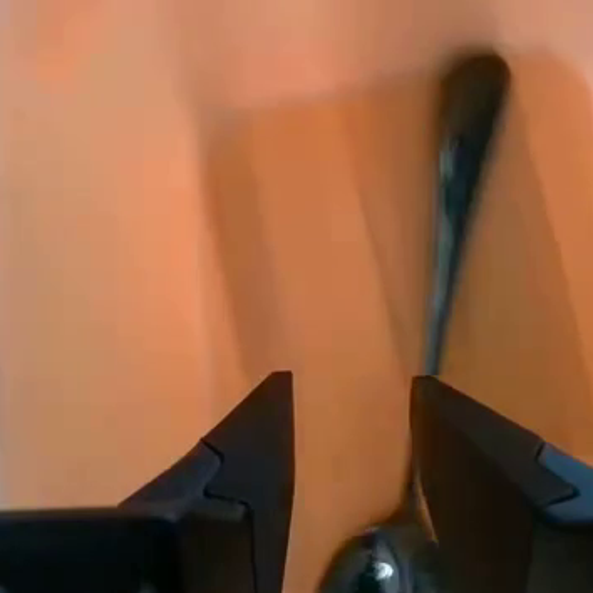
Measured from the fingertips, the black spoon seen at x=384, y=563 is 6 centimetres away.
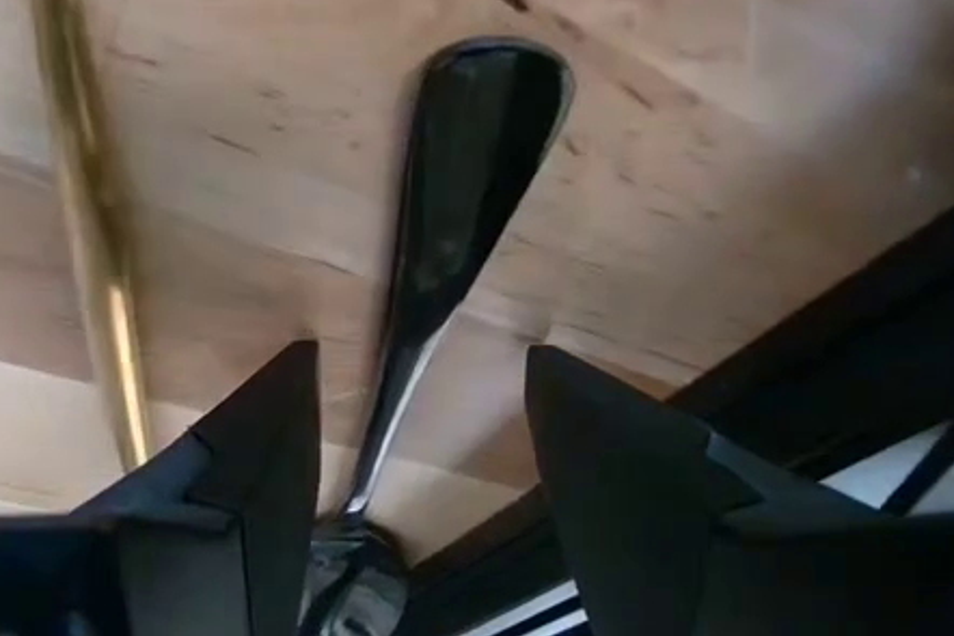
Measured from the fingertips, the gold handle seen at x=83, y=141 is 6 centimetres away.
